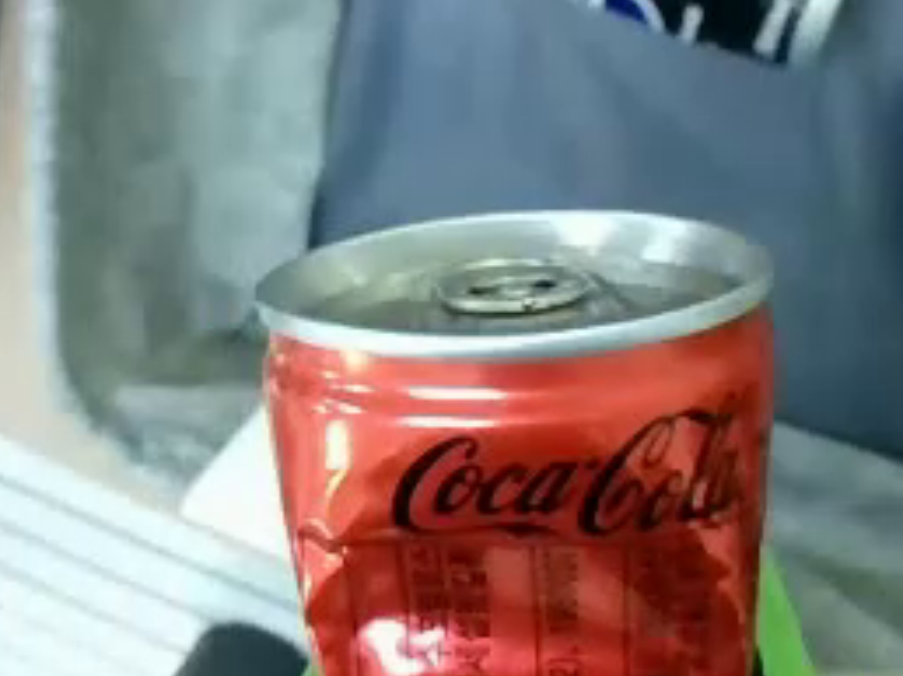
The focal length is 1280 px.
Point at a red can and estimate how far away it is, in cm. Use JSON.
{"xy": [516, 397], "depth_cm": 10.4}
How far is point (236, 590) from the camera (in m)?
0.632
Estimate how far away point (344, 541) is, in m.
0.111
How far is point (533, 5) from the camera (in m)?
0.337
